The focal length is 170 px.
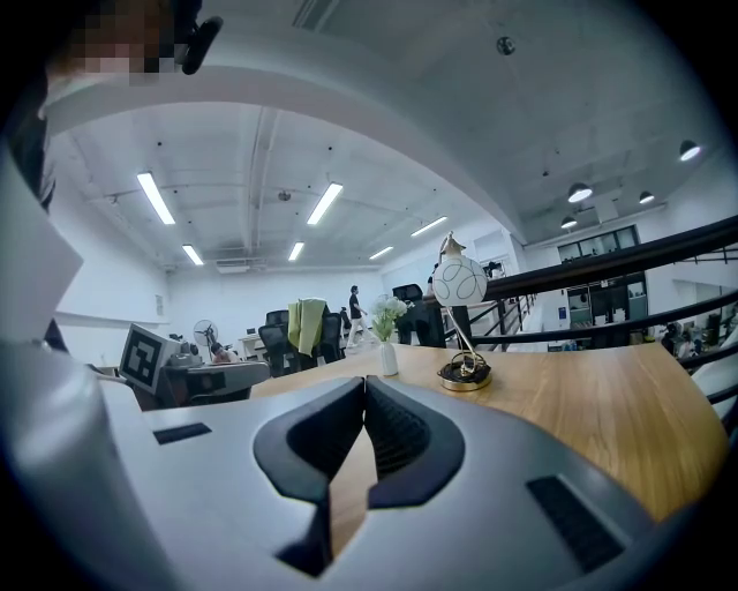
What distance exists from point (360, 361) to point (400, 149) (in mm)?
1535

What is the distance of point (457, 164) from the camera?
1346 mm

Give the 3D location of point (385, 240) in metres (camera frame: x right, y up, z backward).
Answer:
(0.614, 1.838, -6.069)

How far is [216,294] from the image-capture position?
4.200 m

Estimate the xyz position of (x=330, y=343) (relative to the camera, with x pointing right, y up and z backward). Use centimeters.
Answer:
(-35.5, -47.8, -156.1)

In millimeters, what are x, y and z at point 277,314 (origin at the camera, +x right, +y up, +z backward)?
(-1035, -256, -1837)

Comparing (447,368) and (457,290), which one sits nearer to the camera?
(457,290)

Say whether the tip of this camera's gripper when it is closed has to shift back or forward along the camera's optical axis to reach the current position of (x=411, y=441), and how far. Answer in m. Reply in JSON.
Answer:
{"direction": "back", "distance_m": 0.043}

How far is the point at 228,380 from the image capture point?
158 millimetres

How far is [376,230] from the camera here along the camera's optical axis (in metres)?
5.589

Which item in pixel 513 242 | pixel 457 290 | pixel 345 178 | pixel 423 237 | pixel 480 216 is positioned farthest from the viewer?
pixel 423 237

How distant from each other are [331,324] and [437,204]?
15.612 ft

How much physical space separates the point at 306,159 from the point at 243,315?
443.3cm

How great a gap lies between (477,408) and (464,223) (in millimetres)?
5855

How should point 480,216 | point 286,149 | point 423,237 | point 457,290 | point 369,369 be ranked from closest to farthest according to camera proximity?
point 457,290 < point 369,369 < point 286,149 < point 480,216 < point 423,237

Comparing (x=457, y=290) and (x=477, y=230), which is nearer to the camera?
(x=457, y=290)

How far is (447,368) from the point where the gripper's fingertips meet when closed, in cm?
47.0

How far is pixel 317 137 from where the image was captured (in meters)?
2.148

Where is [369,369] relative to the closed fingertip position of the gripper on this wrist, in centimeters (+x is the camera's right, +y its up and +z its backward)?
(1.1, -27.3, -58.5)

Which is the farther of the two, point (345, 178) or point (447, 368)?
point (345, 178)

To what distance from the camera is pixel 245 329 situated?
14.420ft

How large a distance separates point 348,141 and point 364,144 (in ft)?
0.957

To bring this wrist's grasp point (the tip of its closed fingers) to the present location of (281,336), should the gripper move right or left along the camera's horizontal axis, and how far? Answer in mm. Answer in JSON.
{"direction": "left", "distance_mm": 962}

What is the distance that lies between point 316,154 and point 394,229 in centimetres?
371.5

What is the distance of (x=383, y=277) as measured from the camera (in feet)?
20.348

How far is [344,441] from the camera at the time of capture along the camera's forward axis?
3.24 inches

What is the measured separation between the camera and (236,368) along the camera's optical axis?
0.169 m
